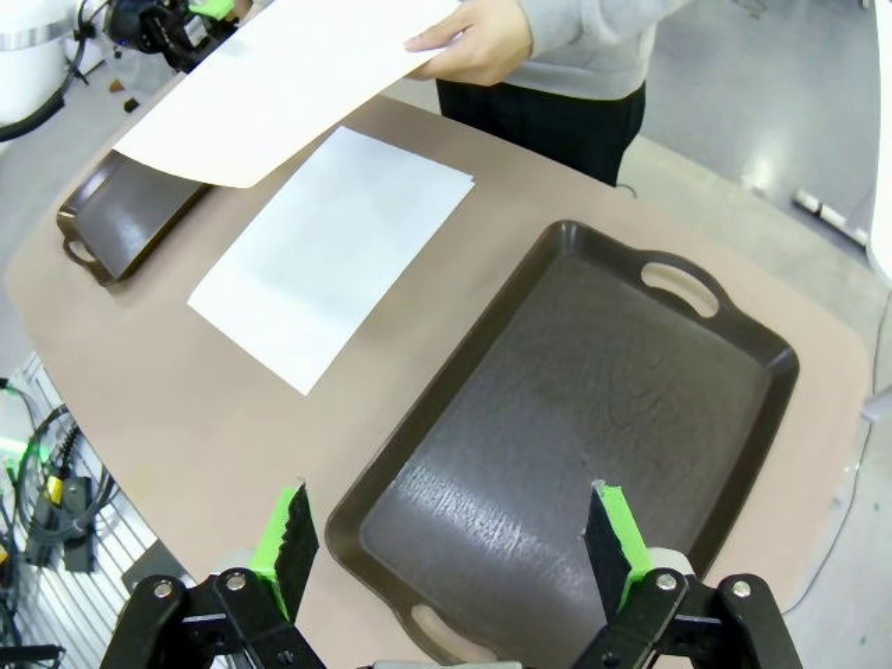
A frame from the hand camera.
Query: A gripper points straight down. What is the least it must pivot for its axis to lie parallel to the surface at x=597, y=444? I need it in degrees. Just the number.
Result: 89
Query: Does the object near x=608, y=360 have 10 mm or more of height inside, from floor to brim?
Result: yes
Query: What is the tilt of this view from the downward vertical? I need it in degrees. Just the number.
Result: 25
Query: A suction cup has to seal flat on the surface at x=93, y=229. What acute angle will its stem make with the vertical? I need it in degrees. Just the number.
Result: 0
